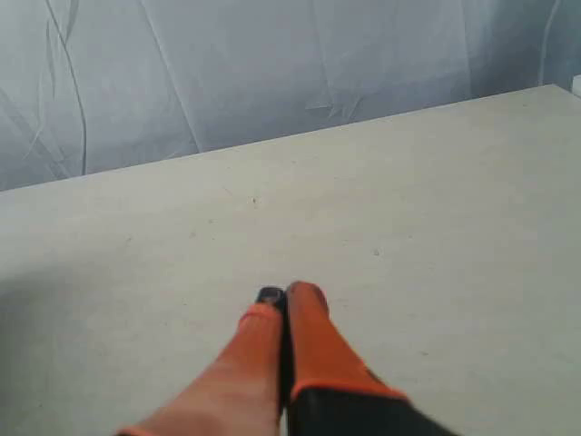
Q: depth of pixel 237,251
In m, please.
A: Roughly 0.461 m.
Q: Of pixel 381,138 and pixel 179,285, is the latter farther from the camera? (yes/no)
A: No.
Q: Is pixel 44,310 at less than 0.3 m from the camera? (yes/no)
A: No.
Q: In this image, which is closer: pixel 179,354 or pixel 109,32?
A: Pixel 179,354.
Q: Say whether pixel 42,271 is located less than 1 m from the camera that shot this. (yes/no)
A: Yes.
Q: What's the 3D distance pixel 179,285 to pixel 237,251? In m, please.
A: Roughly 0.067 m.
